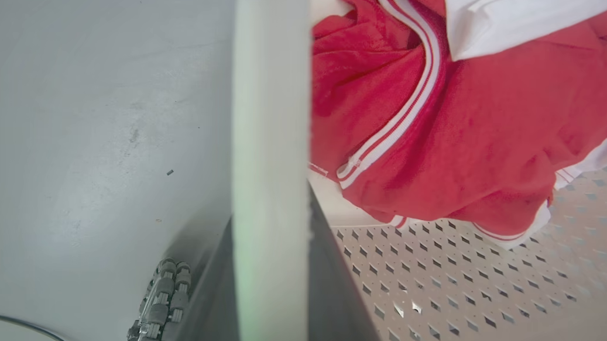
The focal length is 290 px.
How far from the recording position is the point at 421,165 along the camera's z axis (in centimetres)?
20.9

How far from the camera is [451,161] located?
206 millimetres

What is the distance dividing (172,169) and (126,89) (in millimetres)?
93

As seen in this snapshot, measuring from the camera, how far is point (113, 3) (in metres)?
0.244

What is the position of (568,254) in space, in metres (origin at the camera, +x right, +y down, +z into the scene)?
(0.221, 0.070, 0.245)

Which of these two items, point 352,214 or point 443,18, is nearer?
point 443,18

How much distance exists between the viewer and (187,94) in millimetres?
284

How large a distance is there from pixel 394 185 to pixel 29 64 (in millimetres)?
343

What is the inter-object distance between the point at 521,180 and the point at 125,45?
350 mm

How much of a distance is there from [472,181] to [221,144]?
233mm

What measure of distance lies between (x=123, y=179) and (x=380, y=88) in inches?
10.60

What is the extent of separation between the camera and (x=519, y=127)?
0.644 ft

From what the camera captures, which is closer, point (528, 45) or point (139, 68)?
point (528, 45)

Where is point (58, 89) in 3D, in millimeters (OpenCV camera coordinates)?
(-234, -78, 253)

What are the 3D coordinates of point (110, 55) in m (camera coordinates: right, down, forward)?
(-0.184, -0.110, 0.256)

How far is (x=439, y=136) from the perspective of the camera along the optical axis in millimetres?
202

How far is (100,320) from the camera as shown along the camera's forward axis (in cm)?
33.7

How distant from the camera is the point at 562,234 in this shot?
9.99 inches

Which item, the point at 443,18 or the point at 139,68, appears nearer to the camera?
the point at 443,18

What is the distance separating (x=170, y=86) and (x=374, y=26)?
200 mm

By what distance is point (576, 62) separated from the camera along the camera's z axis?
0.192m
